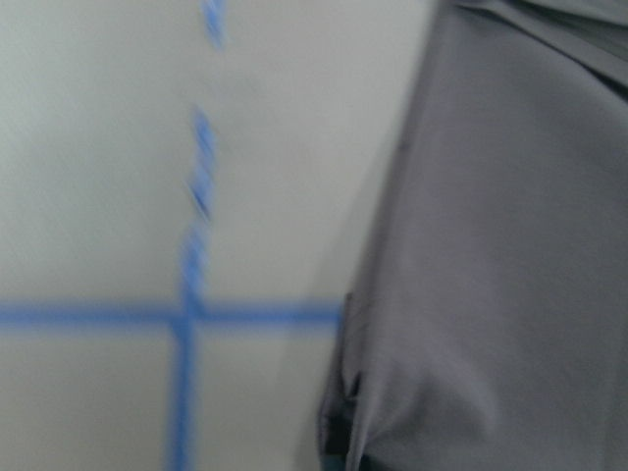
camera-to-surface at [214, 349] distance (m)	0.217
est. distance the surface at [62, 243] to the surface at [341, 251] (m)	0.142
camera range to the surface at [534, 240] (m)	0.244
